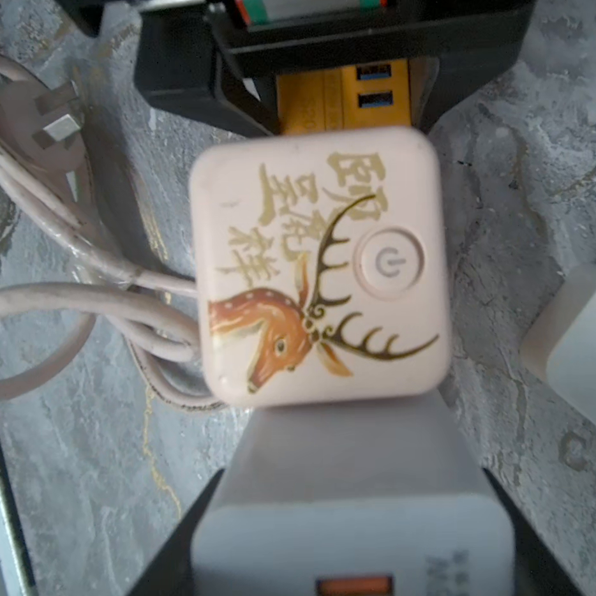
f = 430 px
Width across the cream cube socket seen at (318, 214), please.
4.8 cm.
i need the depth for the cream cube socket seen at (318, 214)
8.2 cm.
